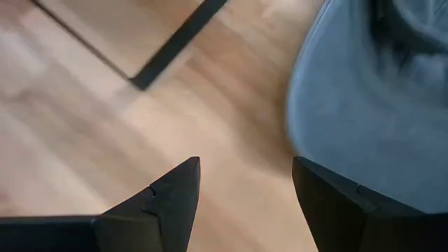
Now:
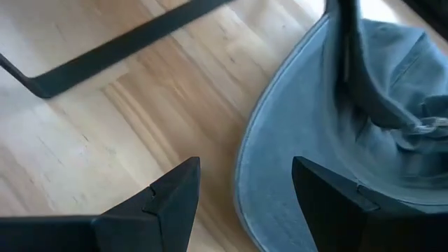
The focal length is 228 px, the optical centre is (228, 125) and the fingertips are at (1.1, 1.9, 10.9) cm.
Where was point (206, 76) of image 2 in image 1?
[251, 46]
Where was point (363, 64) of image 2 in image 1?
[391, 0]
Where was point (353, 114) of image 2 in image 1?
[395, 48]
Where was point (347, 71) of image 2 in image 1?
[381, 8]
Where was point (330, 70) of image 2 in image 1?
[362, 12]
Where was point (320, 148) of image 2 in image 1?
[360, 91]
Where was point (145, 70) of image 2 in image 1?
[202, 52]
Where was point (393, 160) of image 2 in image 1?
[440, 83]
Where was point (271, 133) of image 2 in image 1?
[312, 85]
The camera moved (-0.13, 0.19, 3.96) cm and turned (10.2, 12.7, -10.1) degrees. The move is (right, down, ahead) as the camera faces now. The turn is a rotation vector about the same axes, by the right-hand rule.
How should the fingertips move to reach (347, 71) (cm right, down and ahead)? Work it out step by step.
Same point in image 1: (381, 8)
Lens distortion: small
Without the rotation = (381, 8) rotated by (-10.2, -12.7, 10.1) degrees = (321, 84)
Shift in x = 321 − 347 = -26 px
Pixels from centre = 321 − 228 = 93 px
Depth = (focal length × move right − pixels from centre × move ahead) / shift = (228 × (-0.13) − 93 × 3.96) / (-26) = (-29.64 − 368.28) / (-26) = -397.92 / (-26) = 15.3 cm
Right of the camera = (x − centre x) × depth / focal length = (347 − 228) × 15.3 / 228 = 8.0 cm
Down from the camera = (y − centre y) × depth / focal length = (71 − 125) × 15.3 / 228 = -3.6 cm
From the fingertips = (right, down, depth) − fingertips = (8.0, -3.6, 15.3) − (1.1, 1.9, 10.9) = (6.9, -5.5, 4.4) cm
Between the fingers? no
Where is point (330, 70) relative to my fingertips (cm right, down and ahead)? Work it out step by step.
Same point in image 1: (362, 12)
Lens distortion: small
Without the rotation = (362, 12) rotated by (-10.2, -12.7, 10.1) degrees = (307, 84)
Shift in x = 307 − 330 = -23 px
Pixels from centre = 307 − 228 = 79 px
Depth = (focal length × move right − pixels from centre × move ahead) / shift = (228 × (-0.13) − 79 × 3.96) / (-23) = (-29.64 − 312.84) / (-23) = -342.48 / (-23) = 14.9 cm
Right of the camera = (x − centre x) × depth / focal length = (330 − 228) × 14.9 / 228 = 6.7 cm
Down from the camera = (y − centre y) × depth / focal length = (70 − 125) × 14.9 / 228 = -3.6 cm
From the fingertips = (right, down, depth) − fingertips = (6.7, -3.6, 14.9) − (1.1, 1.9, 10.9) = (5.6, -5.5, 4.0) cm
Between the fingers? no
